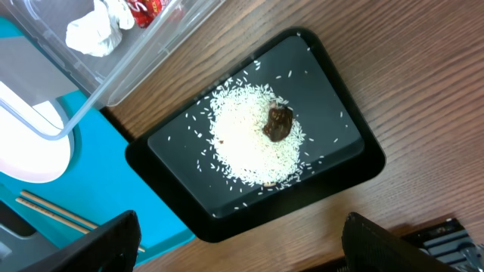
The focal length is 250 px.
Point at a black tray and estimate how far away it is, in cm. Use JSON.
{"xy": [192, 190], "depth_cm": 37.3}
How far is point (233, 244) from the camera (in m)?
0.42
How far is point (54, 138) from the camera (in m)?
0.24
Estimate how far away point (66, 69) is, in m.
0.31
